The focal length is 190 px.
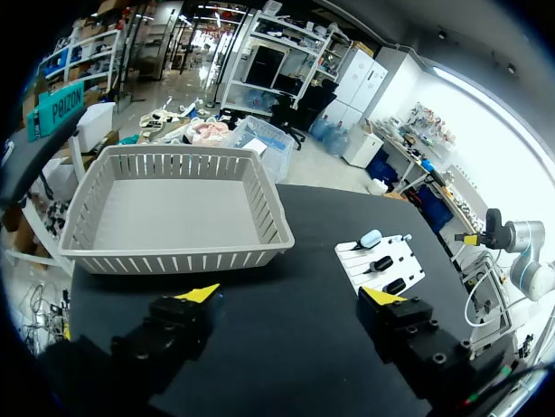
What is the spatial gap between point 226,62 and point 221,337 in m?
3.506

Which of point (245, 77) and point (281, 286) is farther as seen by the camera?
point (245, 77)

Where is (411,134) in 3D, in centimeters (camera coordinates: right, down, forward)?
(249.5, -145.7, 275.5)

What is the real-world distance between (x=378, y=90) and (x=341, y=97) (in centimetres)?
86.1

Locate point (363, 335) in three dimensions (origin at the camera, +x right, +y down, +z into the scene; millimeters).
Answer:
(147, 221, 254)

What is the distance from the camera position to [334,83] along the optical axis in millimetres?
2182

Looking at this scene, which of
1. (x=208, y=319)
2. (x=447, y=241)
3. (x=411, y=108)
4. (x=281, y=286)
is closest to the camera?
(x=208, y=319)

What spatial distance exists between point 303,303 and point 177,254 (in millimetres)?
201

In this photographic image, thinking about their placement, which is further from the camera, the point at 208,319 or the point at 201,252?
the point at 201,252

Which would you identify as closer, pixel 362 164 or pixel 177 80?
pixel 362 164

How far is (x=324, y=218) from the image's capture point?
445 mm

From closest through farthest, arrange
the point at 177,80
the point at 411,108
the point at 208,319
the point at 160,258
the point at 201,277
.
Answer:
the point at 208,319
the point at 160,258
the point at 201,277
the point at 411,108
the point at 177,80

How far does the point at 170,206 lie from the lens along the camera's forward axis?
1.046 feet

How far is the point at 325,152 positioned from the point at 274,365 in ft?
9.883

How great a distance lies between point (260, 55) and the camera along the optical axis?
6.853 feet

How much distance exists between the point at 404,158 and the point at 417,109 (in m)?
1.138

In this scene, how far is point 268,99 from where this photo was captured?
279.3 cm

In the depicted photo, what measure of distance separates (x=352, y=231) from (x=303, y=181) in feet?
5.309

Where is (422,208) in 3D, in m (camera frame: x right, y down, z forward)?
(2.198, -0.029, 2.294)

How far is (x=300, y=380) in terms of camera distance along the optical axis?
0.180 m

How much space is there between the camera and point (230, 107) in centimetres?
268.1

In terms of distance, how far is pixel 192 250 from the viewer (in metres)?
0.198

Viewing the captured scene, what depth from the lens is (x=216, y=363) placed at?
0.171 meters
